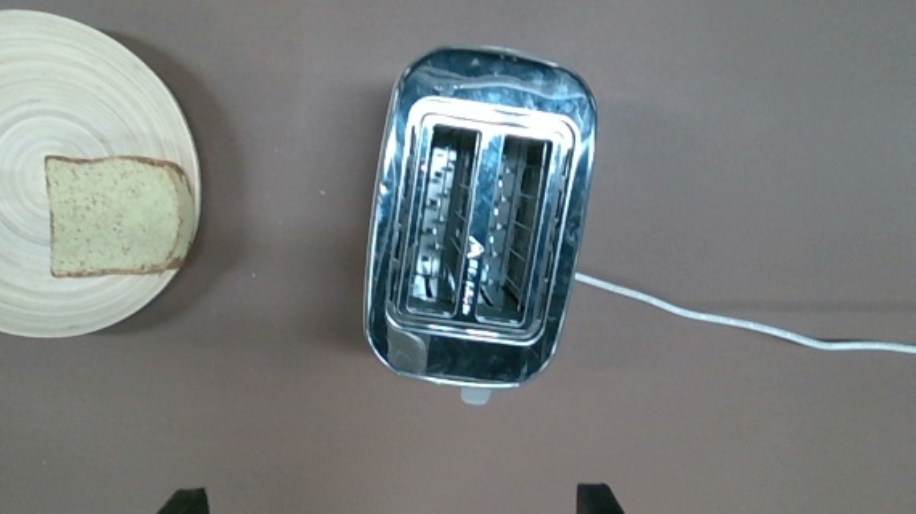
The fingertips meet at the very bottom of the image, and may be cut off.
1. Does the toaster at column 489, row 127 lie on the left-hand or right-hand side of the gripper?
right
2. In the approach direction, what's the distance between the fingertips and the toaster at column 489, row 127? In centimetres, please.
30.1
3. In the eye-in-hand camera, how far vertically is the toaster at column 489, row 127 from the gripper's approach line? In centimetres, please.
up by 12.9
